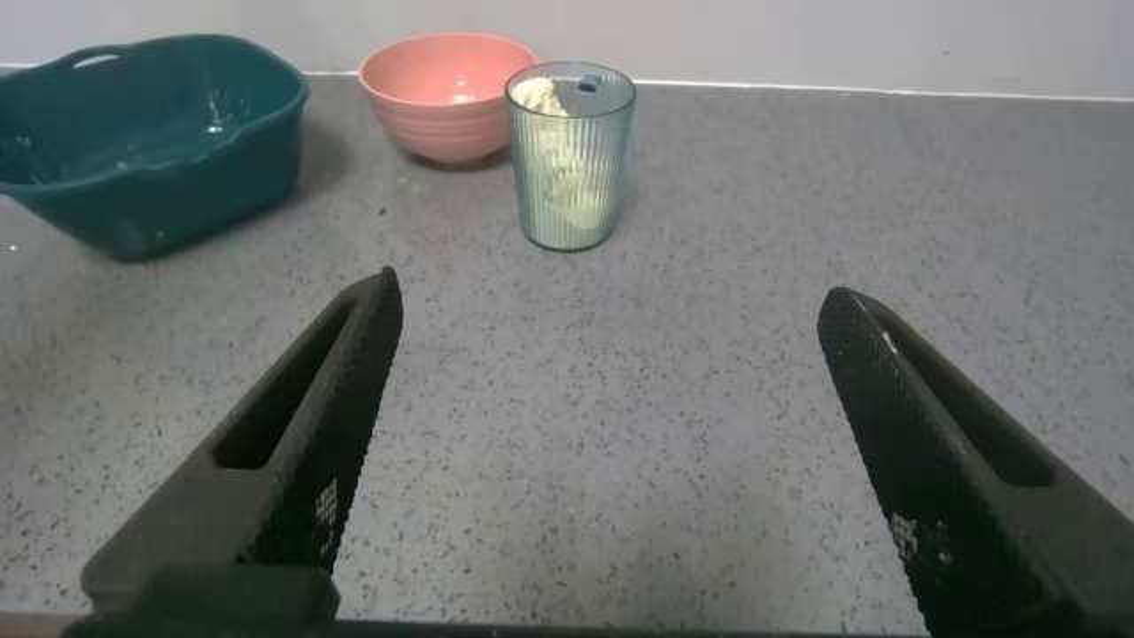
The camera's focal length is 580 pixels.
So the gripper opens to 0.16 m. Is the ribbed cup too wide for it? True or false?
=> False
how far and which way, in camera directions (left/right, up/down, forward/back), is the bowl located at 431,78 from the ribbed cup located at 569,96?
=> Left 0.126 m, up 0.065 m, forward 0.120 m
